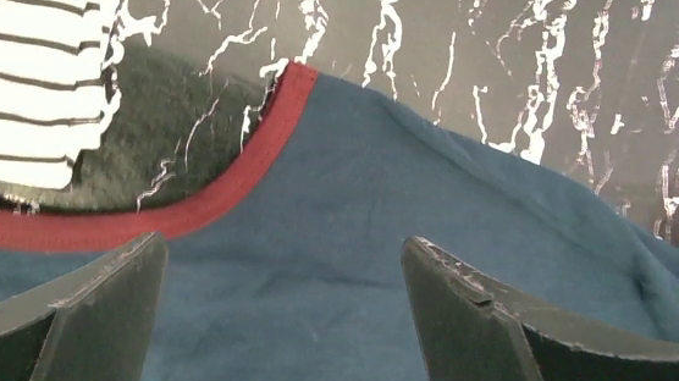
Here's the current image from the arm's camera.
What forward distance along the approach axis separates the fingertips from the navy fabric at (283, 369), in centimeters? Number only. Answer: 2.0
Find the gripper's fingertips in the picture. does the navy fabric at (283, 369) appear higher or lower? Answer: lower
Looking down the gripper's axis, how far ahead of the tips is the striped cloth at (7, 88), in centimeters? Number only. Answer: 8.9
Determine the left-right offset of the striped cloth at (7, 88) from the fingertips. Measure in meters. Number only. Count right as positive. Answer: -0.126
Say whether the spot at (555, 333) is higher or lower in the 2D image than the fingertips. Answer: lower
